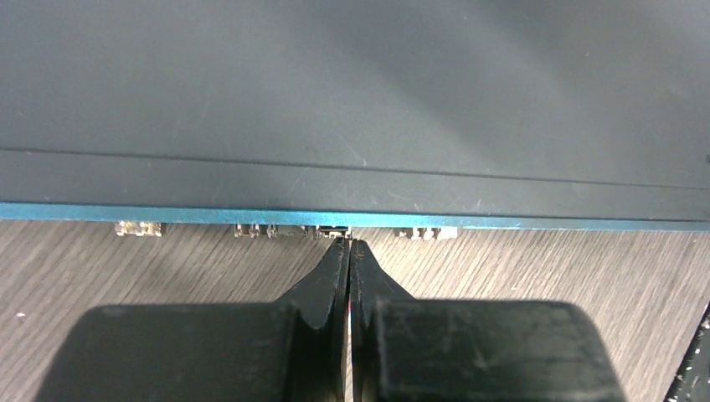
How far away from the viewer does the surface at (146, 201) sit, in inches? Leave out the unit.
4.5

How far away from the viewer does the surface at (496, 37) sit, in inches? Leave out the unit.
5.8

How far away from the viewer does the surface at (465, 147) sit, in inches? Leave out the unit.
5.6

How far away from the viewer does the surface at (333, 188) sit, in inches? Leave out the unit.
5.1

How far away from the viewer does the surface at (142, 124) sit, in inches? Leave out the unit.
4.6

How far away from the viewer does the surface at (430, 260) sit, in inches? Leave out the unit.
7.2

